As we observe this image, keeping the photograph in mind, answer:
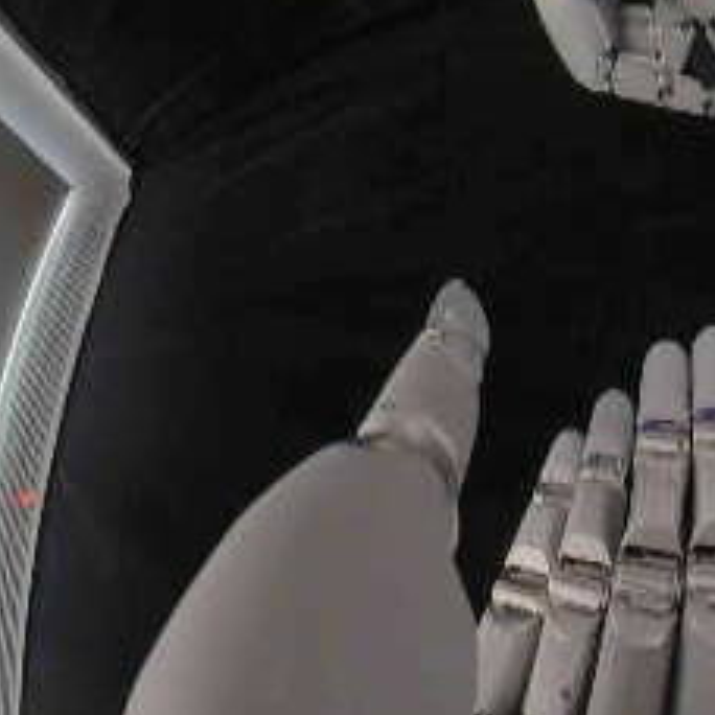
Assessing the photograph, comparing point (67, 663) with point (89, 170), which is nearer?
point (67, 663)

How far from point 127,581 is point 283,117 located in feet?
3.581

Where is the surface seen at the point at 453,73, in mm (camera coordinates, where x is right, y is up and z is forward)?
(214, 575, 993)

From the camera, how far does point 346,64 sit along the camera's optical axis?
4.031 feet

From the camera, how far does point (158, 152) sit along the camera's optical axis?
1606mm

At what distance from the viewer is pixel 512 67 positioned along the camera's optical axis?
2.992ft

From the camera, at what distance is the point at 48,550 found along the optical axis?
107.0 centimetres

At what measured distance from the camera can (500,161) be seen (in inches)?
31.85

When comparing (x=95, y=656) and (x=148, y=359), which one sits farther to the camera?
(x=148, y=359)

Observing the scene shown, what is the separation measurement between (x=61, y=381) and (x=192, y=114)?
866 millimetres

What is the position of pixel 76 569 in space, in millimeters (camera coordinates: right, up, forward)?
(-766, -399, 959)

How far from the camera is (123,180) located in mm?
1646

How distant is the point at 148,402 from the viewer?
1.040 metres

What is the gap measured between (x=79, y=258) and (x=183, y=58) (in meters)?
0.682

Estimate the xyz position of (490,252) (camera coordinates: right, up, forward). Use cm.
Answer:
(22.9, 15.4, 73.2)

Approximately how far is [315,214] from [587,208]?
23.24 inches

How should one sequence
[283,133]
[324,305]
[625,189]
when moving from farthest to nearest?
1. [283,133]
2. [324,305]
3. [625,189]

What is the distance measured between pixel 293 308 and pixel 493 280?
16.39 inches

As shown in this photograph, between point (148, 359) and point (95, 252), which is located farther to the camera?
point (95, 252)

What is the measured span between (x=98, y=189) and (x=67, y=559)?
1.125 metres

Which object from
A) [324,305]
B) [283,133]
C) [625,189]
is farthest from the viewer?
[283,133]

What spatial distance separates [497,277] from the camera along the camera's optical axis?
0.705 meters

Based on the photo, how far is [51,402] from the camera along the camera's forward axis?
1.313 meters
